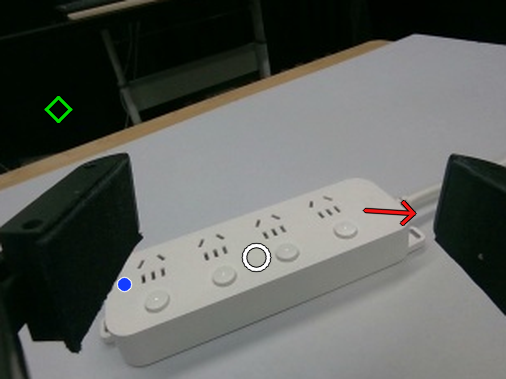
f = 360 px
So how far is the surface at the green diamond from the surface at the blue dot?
170.2 cm.
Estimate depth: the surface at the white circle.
23.2 cm.
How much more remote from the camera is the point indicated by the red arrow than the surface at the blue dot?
5.2 cm.
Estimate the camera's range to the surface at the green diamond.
166.2 cm.
